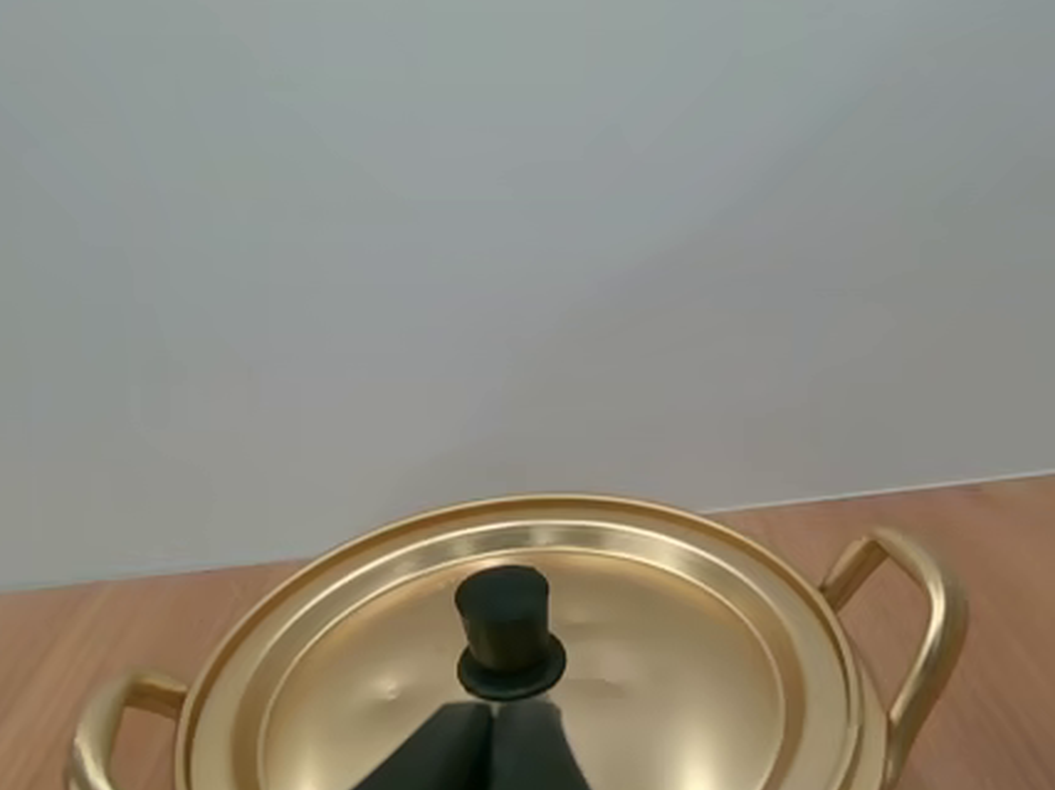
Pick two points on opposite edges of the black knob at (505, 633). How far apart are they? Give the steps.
True size ≈ 2.1 cm
Endpoints: (466, 635), (553, 632)
Size in pixels = √((553 - 466)² + (635 - 632)²) = 87 px
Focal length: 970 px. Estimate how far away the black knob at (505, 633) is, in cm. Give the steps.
Distance from the camera = focal length · true size / size in pixels = 970 · 2.1 / 87 = 23.4 cm
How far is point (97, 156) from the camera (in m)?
0.35
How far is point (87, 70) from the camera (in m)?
0.34
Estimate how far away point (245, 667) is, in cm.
25.2
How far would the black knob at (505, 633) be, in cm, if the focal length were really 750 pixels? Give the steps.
Distance from the camera = focal length · true size / size in pixels = 750 · 2.1 / 87 = 18.1 cm
